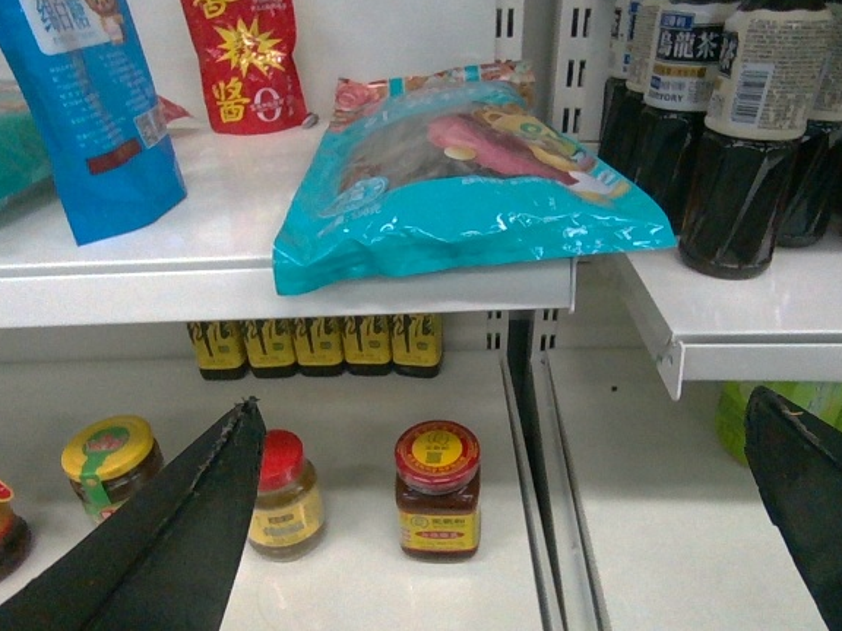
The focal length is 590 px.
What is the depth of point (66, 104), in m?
0.32
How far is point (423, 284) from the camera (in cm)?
31.0
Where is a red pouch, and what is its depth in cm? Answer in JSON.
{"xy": [241, 47], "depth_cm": 54.1}
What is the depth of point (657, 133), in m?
0.46
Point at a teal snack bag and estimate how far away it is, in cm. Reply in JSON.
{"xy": [464, 178], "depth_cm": 32.0}
